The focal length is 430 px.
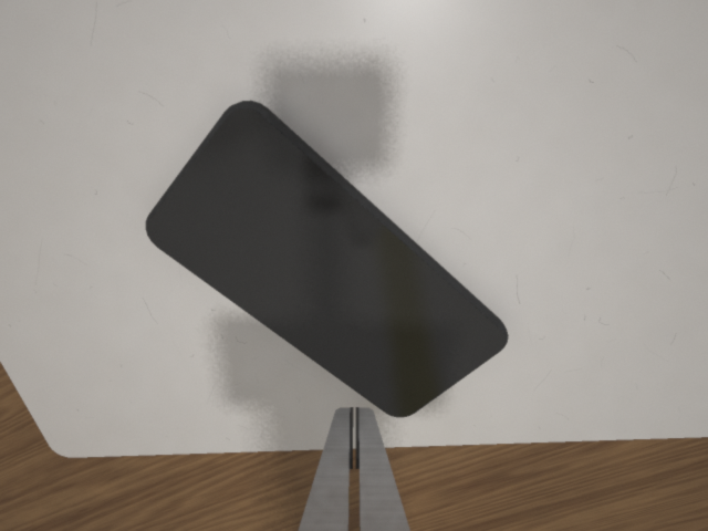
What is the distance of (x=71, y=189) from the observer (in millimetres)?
179

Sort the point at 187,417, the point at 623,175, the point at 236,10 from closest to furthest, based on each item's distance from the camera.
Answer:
the point at 236,10, the point at 623,175, the point at 187,417

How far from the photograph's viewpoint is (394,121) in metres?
0.162

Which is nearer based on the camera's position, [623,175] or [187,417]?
[623,175]

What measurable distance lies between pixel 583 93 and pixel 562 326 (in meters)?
0.103

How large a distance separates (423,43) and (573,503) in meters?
0.268

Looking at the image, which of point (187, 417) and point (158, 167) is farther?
point (187, 417)

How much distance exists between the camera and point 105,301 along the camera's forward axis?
203 mm

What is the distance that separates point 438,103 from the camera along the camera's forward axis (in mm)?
158

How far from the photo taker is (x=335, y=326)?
195mm

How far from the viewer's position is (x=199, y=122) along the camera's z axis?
16.4 cm

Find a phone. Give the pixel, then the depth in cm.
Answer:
(321,264), 18.1 cm

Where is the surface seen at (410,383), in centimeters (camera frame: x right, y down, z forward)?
(2.8, 5.7, 20.8)

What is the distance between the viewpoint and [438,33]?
148mm

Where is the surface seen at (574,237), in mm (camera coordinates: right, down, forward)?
(93, -12, 180)

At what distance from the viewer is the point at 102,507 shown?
0.902 feet

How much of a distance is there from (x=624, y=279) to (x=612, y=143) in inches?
2.44

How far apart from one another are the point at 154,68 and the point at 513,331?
18.7cm
